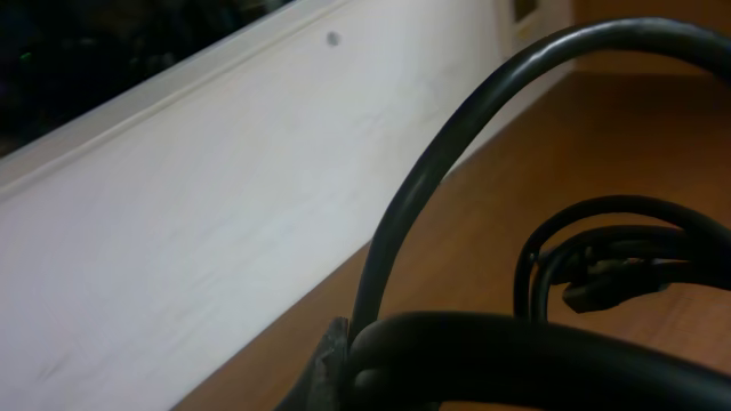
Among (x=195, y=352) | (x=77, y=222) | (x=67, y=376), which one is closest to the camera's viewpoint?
(x=77, y=222)

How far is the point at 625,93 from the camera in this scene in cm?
74.1

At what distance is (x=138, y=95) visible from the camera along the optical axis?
43.9 cm

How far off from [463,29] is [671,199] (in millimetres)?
420

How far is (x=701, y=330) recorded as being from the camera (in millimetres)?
384

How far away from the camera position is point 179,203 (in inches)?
18.64

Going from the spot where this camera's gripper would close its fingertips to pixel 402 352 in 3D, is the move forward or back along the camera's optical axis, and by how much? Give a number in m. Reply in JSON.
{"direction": "back", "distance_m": 0.038}

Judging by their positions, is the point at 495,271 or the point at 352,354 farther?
the point at 495,271

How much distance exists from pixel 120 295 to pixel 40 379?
129 mm

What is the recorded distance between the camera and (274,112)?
0.507 meters

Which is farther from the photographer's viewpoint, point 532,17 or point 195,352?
point 532,17

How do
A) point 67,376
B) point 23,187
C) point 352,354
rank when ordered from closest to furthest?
point 352,354 < point 23,187 < point 67,376

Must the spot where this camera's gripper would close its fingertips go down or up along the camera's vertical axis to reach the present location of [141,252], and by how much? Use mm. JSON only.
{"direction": "down", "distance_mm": 25}

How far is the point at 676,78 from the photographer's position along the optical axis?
0.716 m

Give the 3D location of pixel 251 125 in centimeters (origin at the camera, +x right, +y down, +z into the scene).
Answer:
(-15.3, -10.8, 49.5)

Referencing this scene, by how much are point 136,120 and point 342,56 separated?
0.282m

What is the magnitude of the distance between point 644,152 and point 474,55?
33.0 cm

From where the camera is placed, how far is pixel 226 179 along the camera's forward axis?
0.498 metres

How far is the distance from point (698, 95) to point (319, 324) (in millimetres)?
774

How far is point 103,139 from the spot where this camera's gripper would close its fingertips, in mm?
447

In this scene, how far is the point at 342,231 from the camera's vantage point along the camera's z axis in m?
0.636

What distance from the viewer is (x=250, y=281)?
566 millimetres

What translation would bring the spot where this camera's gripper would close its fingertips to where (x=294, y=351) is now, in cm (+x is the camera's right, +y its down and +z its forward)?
(-10.7, 18.3, 45.8)

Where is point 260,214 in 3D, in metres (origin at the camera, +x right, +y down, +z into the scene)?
(-0.153, 0.012, 0.541)

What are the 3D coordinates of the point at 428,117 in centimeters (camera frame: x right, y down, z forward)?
(11.3, -16.1, 66.9)

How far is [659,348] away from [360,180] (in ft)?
1.452

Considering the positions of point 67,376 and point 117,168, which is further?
point 67,376
